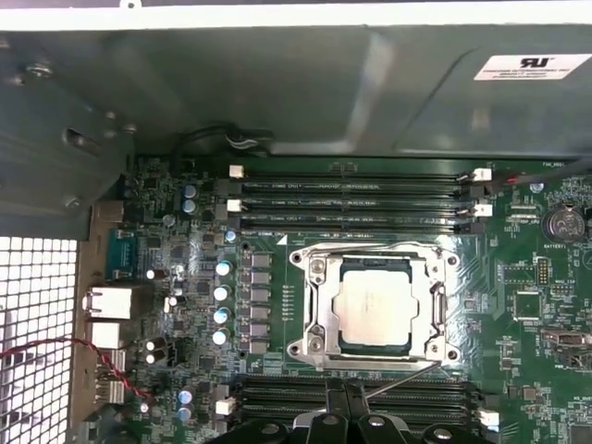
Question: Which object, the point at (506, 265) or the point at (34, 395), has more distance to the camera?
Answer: the point at (506, 265)

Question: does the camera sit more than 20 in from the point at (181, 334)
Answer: no

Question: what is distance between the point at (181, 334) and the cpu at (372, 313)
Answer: 4.6 in

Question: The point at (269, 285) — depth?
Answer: 8.9 in

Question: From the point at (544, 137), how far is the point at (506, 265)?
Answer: 3.0 in

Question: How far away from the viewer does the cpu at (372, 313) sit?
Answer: 8.4 in

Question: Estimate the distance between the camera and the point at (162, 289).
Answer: 9.0 in

